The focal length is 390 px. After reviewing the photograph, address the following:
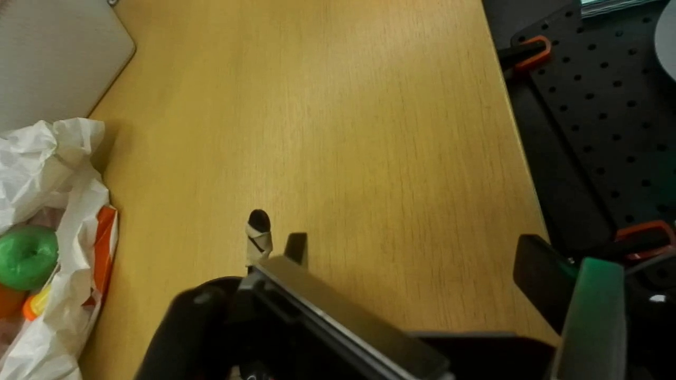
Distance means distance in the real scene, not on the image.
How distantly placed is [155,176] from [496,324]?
1.358 feet

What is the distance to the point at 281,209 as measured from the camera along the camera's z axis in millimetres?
366

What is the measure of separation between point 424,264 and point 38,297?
0.45 m

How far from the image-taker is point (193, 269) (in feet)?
1.31

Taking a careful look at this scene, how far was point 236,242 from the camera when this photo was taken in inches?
14.98

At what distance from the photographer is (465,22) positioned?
32.5 cm

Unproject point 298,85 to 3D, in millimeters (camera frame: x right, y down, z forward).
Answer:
(-43, -111, 401)

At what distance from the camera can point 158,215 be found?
454 millimetres

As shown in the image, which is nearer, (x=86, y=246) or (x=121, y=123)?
(x=86, y=246)

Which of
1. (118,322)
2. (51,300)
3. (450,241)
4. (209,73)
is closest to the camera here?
(450,241)

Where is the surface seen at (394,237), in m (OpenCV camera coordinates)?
(0.043, 0.035, 0.304)

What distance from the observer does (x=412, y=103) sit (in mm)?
328

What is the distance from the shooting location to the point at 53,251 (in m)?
0.48

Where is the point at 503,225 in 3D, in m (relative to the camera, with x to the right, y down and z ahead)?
(0.113, 0.023, 0.267)

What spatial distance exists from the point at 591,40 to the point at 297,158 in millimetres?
346

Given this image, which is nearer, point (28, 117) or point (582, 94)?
point (582, 94)

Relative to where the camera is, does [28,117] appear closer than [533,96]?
No

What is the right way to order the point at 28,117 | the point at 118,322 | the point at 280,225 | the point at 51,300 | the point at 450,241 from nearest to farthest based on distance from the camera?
the point at 450,241
the point at 280,225
the point at 51,300
the point at 118,322
the point at 28,117

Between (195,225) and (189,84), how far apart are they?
7.70 inches

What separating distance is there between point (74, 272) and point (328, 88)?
0.34m

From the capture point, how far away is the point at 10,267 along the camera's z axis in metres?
0.45

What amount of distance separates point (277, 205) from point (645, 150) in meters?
0.36

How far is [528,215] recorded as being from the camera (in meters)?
0.26
